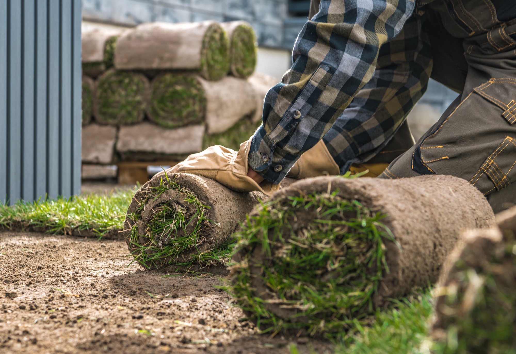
The longest visible dimension of the tan work glove near x=223, y=169 is 0.7 feet.
Looking at the wooden pallet and the tan work glove near x=223, y=169, what sits nearer the lens is the tan work glove.
